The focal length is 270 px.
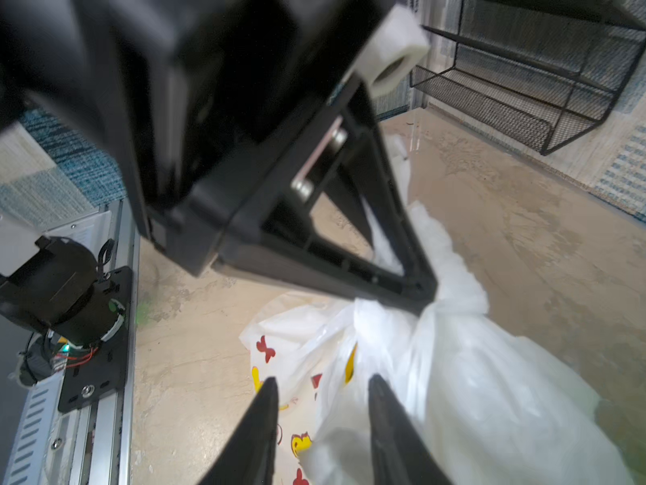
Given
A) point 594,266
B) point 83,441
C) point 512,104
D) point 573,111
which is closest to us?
point 83,441

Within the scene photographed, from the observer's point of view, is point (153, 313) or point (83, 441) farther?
point (153, 313)

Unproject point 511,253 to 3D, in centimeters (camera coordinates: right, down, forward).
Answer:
(27.3, 1.4, 39.2)

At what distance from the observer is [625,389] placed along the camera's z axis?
0.274m

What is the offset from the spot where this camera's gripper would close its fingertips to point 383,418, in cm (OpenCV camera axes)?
(1.6, -0.5, -2.1)

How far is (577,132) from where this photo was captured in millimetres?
411

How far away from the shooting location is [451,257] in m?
0.117

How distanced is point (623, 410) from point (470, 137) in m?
0.493

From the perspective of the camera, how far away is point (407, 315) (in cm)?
9.8

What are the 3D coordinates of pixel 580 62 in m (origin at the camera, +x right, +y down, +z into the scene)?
(0.400, -0.260, 0.416)

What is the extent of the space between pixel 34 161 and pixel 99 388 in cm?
44.4

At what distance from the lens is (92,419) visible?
322 millimetres

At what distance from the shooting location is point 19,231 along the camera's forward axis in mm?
294

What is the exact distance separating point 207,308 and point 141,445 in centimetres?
15.5

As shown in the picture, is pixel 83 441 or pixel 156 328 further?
pixel 156 328

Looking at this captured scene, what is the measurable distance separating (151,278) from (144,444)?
0.231 m

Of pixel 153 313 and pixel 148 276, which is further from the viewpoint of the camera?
pixel 148 276

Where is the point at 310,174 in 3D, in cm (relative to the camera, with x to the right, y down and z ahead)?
(-0.4, -1.9, 8.0)

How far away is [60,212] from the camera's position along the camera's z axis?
1.895 ft

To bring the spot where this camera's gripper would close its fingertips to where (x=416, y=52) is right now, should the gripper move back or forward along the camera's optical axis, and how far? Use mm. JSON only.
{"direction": "forward", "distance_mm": 35}

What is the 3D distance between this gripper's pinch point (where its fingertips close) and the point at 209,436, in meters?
0.274

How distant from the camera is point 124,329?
0.386 metres

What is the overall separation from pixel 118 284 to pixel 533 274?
2.024 feet

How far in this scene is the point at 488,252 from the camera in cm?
39.7

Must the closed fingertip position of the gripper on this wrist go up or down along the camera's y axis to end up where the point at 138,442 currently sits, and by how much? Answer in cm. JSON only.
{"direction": "down", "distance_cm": 15.4}

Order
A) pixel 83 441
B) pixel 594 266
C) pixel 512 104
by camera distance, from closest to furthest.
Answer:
1. pixel 83 441
2. pixel 594 266
3. pixel 512 104

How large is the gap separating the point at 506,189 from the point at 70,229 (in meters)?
0.850
